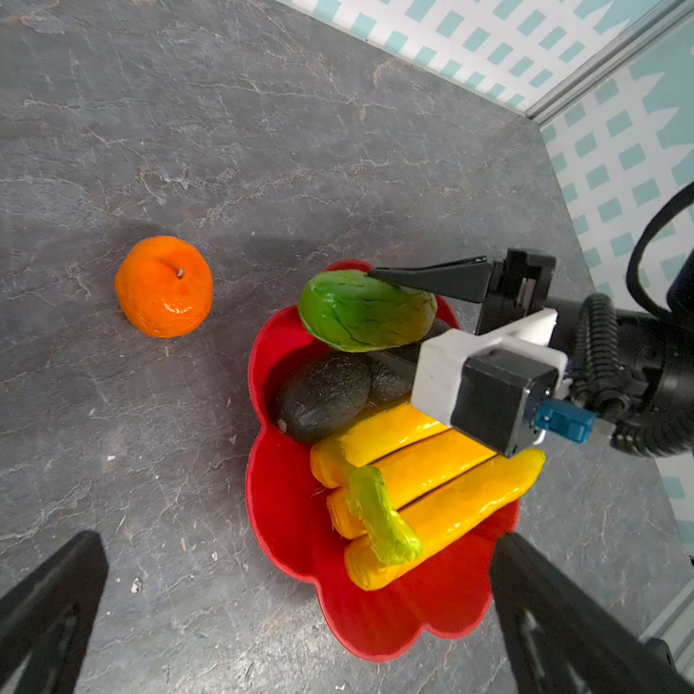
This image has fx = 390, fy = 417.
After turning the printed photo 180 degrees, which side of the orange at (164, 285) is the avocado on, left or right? left
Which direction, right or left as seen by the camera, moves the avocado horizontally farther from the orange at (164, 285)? right
